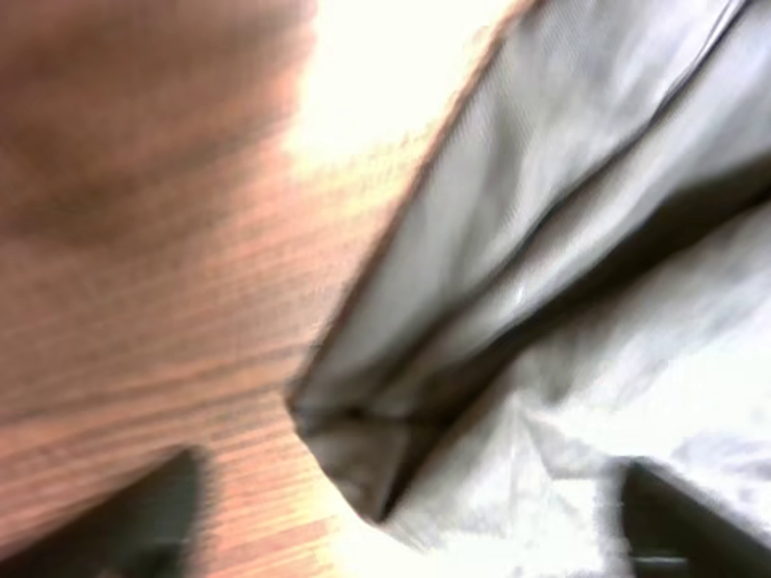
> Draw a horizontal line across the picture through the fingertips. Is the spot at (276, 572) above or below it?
Below.
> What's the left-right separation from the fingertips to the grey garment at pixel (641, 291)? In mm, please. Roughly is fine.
Right: 71mm.
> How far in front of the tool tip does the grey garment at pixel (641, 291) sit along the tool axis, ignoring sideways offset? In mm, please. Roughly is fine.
Around 73mm.
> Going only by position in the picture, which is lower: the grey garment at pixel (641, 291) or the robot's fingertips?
The robot's fingertips.
